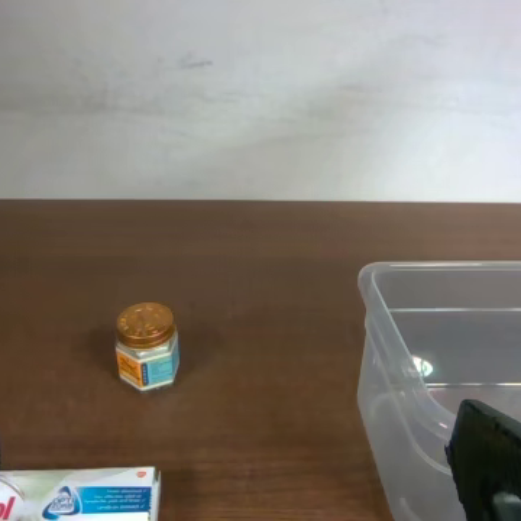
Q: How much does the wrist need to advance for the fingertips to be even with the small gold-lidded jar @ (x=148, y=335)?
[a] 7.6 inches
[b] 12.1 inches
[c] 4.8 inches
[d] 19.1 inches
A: [a] 7.6 inches
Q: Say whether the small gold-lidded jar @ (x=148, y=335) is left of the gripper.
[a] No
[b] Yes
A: [b] Yes
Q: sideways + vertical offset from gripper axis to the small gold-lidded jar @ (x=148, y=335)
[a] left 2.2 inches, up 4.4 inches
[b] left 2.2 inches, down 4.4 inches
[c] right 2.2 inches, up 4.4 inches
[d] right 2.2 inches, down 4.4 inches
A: [b] left 2.2 inches, down 4.4 inches
